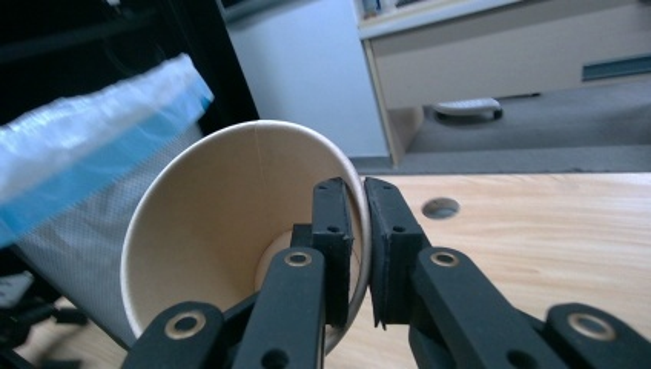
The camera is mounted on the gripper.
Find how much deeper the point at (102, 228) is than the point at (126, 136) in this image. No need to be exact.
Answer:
The gap is 0.06 metres.
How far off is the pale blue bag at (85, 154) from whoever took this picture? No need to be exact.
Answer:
0.23 metres.
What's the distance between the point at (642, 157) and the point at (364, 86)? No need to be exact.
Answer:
That's roughly 1.17 metres.
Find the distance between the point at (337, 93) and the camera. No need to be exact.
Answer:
Estimated at 1.71 metres.
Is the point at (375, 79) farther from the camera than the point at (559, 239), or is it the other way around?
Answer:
It would be the point at (375, 79).
